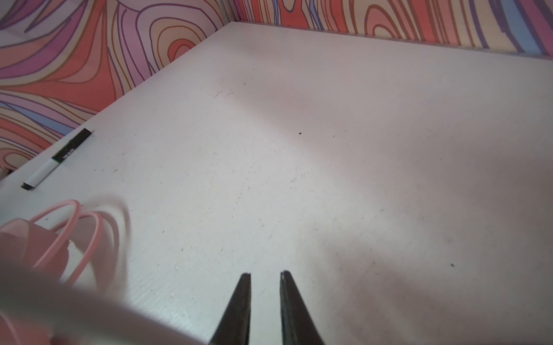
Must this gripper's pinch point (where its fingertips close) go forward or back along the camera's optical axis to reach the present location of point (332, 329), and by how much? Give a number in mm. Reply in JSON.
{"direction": "forward", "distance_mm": 23}

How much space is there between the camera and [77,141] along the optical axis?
0.413m

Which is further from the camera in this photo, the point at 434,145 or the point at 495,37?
the point at 495,37

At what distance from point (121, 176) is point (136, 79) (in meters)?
0.411

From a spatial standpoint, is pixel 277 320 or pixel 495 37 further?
pixel 495 37

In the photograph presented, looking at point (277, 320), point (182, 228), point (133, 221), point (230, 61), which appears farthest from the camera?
point (230, 61)

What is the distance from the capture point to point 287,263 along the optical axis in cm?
14.6

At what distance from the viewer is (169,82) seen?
0.448 metres

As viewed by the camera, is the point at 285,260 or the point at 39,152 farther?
the point at 39,152

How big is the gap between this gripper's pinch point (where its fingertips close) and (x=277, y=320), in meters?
0.055

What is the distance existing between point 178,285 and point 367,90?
268mm

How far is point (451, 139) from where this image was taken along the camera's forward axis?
0.159m

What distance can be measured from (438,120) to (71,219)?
14.33 inches

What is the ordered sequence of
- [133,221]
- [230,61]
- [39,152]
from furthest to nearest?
[39,152] → [230,61] → [133,221]

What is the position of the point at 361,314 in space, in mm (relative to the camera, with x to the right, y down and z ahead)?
(58, 81, 117)

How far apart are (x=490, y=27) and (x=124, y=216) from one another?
469mm

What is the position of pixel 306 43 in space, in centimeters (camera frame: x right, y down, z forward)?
(7.2, -20.9, 33.7)

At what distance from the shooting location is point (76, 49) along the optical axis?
47.5 cm

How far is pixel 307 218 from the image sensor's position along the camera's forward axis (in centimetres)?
16.1

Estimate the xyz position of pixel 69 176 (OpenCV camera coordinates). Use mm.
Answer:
(-353, 7, 350)

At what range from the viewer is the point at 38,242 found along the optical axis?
188 millimetres

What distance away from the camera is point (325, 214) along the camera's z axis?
15.8 cm

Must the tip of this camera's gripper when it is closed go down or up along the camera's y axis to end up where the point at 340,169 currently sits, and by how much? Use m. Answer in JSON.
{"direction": "up", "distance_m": 0.052}

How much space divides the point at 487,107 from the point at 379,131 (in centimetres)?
8.3

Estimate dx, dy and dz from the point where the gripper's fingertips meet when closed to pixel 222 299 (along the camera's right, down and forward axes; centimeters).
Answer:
(-3.2, 4.0, 5.3)

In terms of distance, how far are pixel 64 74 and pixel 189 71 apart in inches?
12.92

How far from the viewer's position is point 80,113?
533mm
